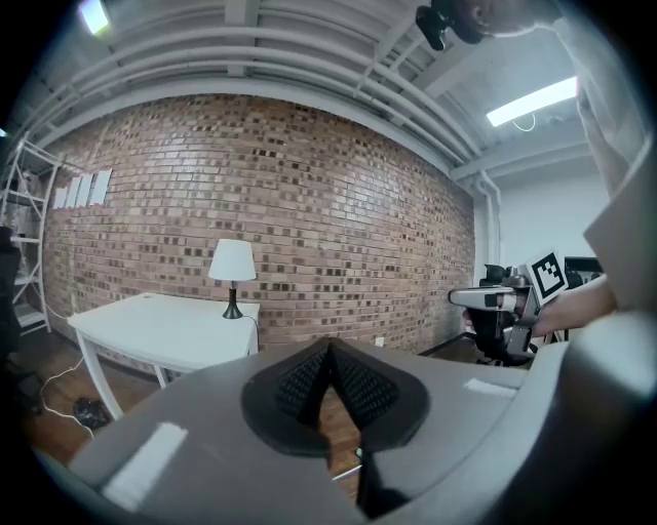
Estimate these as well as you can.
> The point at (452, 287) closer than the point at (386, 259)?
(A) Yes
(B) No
(B) No
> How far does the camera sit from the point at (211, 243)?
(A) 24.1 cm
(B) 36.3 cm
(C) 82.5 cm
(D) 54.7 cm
(C) 82.5 cm
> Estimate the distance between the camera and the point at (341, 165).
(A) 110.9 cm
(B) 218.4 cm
(A) 110.9 cm
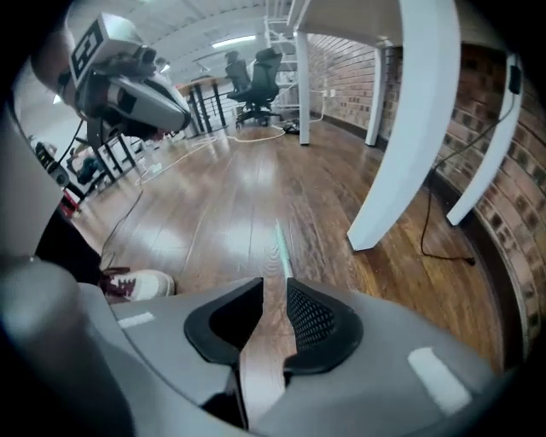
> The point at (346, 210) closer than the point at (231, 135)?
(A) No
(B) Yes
(B) Yes
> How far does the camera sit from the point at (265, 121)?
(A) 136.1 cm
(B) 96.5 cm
(A) 136.1 cm
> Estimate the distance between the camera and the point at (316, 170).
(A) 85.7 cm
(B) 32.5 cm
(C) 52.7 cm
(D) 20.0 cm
(C) 52.7 cm
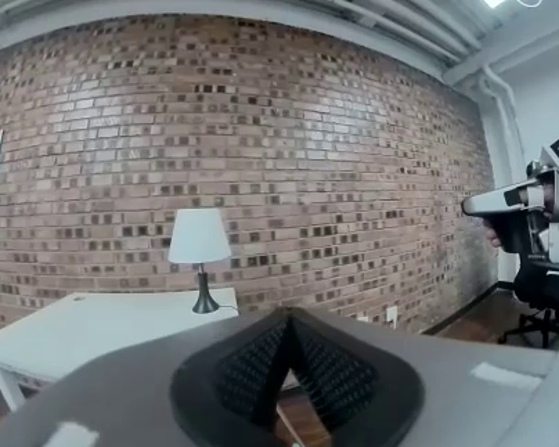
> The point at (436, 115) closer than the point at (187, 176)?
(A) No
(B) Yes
(A) No
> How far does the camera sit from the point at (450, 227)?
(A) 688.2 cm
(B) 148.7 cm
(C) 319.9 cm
(B) 148.7 cm
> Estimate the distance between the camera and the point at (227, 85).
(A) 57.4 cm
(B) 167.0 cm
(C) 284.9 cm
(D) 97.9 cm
(D) 97.9 cm
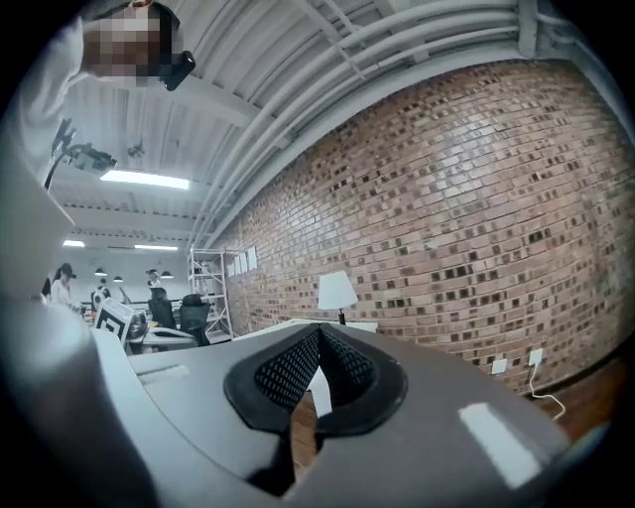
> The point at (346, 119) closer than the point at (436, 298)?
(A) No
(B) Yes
(A) No
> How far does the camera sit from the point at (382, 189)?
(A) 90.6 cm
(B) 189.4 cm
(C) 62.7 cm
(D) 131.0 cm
(A) 90.6 cm
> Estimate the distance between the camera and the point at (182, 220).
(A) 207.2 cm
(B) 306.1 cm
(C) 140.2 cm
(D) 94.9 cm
(B) 306.1 cm
